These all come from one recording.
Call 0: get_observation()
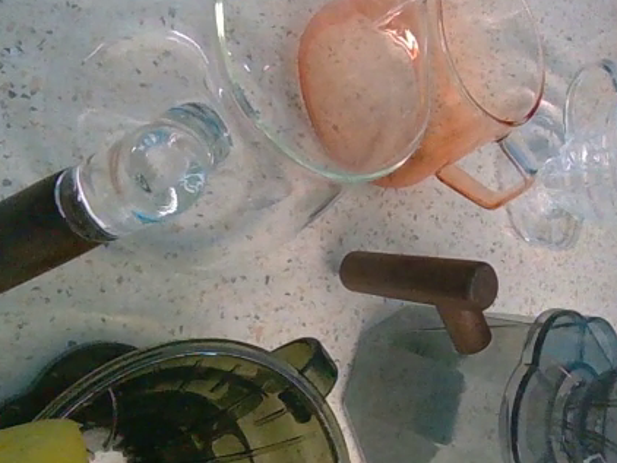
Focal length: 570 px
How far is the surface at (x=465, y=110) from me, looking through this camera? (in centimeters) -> 23.0 cm.
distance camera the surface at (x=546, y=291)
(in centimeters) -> 39.2 cm.
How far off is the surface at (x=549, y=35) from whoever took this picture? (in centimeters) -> 42.7 cm.
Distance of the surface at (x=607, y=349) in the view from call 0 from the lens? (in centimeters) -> 24.0 cm.
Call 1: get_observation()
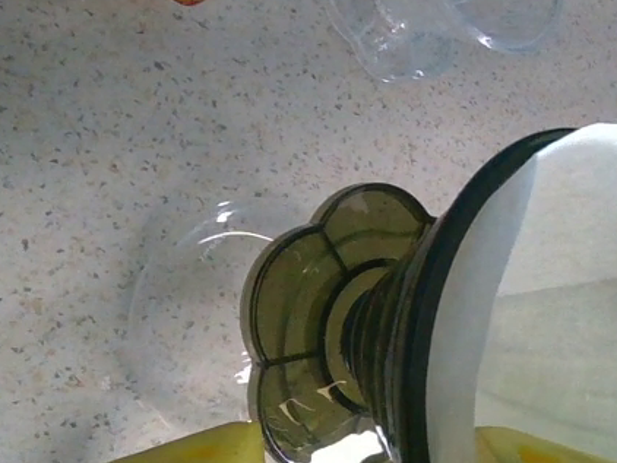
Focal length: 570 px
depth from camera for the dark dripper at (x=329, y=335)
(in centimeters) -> 16.9 cm.
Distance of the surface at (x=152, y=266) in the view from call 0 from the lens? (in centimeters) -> 23.6 cm.
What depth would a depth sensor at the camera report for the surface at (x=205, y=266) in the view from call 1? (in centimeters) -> 27.1 cm.
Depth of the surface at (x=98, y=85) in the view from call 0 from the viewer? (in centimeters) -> 23.2 cm.
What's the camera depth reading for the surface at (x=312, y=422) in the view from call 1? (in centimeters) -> 16.4 cm.
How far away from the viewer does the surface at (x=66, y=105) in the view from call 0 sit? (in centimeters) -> 22.4 cm.
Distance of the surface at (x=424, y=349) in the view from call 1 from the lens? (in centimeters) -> 9.2 cm.
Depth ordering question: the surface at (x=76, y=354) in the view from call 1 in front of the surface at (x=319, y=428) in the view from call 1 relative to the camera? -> No.
